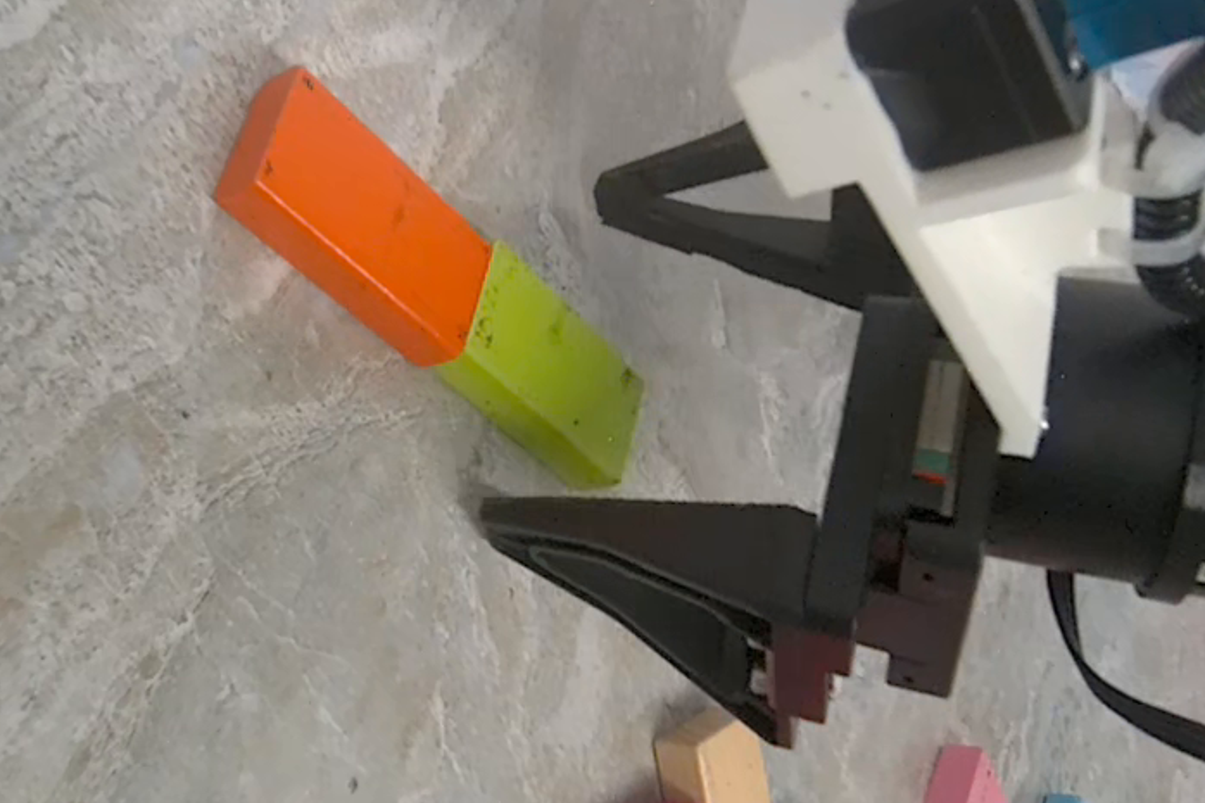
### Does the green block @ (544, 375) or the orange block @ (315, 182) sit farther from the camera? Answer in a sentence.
Of the two, the green block @ (544, 375) and the orange block @ (315, 182), the farther is the green block.

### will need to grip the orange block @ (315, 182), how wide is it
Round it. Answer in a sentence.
To grasp the orange block @ (315, 182), the gripper must open about 3 cm.

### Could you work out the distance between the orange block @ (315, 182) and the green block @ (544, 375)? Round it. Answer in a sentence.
The orange block @ (315, 182) and the green block @ (544, 375) sit about 7 cm from each other.

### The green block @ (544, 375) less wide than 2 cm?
no

